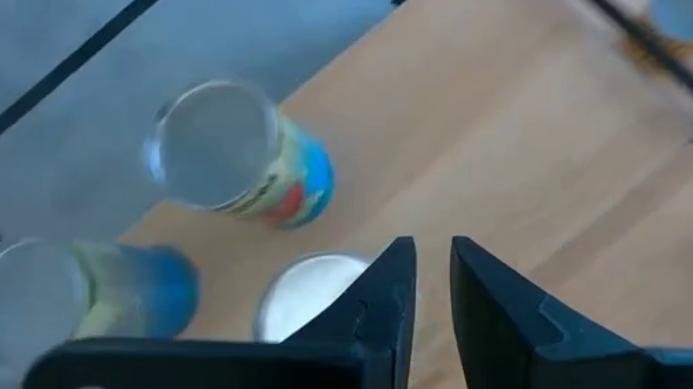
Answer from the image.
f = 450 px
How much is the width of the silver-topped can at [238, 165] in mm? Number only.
61
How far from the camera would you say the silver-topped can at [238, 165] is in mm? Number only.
210
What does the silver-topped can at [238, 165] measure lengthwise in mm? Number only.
103
